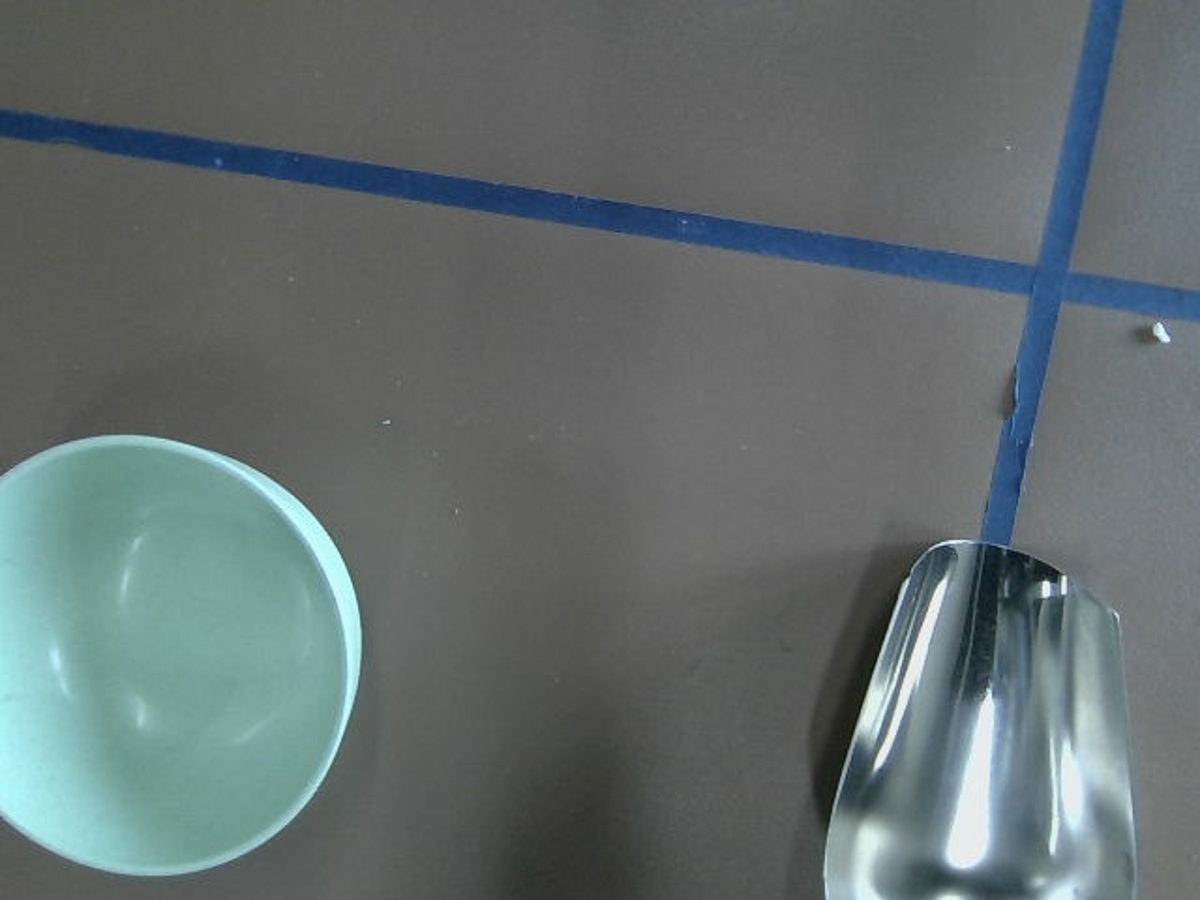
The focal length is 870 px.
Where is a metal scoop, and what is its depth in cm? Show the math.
Pixel: (987, 732)
Edges: (857, 720), (1127, 720)
Apparent size = 1127 - 857 = 270 px
Actual size ≈ 8.9 cm
Depth = focal length * actual size / apparent size = 870 * 8.9 / 270 = 28.7 cm
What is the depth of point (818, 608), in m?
0.30
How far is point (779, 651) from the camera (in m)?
0.30
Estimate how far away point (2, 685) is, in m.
0.28
